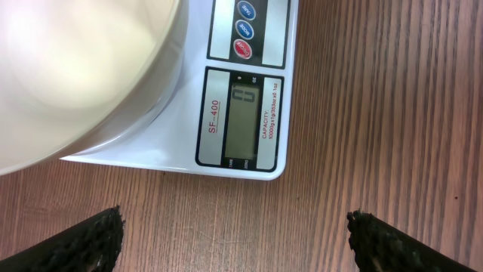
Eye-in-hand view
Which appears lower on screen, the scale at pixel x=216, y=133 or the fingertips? the fingertips
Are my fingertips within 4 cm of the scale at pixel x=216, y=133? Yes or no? no
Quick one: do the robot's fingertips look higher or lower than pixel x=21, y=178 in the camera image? lower
